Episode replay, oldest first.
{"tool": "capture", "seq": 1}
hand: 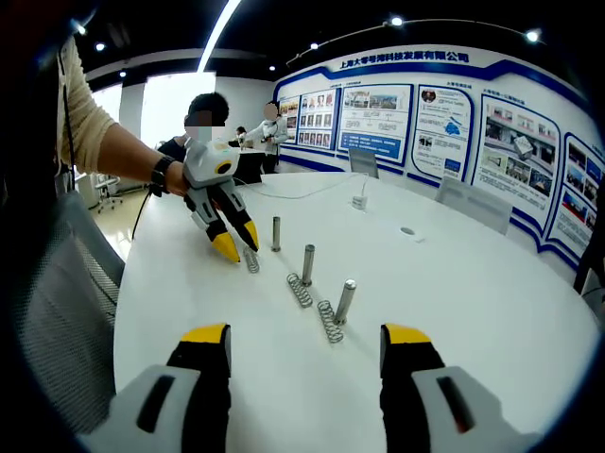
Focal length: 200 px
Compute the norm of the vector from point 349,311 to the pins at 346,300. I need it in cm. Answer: About 4.6 centimeters apart.
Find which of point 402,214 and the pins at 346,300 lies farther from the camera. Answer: Point 402,214 is deeper.
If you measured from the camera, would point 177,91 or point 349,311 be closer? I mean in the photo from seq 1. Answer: point 349,311
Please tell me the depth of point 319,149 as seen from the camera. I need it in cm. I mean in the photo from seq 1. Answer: The camera is 314.2 centimeters from point 319,149.
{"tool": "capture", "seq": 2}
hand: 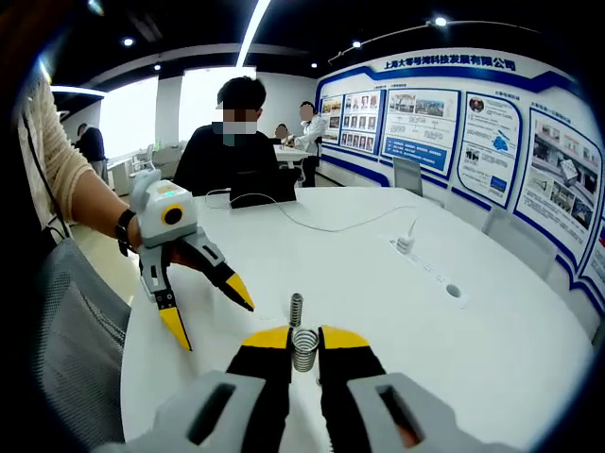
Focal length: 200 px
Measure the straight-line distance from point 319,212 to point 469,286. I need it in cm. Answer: About 47.7 centimeters, straight-line.
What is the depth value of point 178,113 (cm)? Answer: Close to 294.1 centimeters.
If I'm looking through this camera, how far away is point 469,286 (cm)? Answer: The camera is 33.8 centimeters from point 469,286.
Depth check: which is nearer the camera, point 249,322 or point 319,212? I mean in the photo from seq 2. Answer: Pretty sure it's point 249,322.
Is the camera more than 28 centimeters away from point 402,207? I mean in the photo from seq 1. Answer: yes
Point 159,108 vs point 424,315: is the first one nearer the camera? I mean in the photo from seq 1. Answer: no
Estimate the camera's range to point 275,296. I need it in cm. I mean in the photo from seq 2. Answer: 30.4 centimeters.
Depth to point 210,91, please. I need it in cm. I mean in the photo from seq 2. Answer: Close to 302.4 centimeters.
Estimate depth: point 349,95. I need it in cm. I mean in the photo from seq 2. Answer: About 288.7 centimeters from the camera.
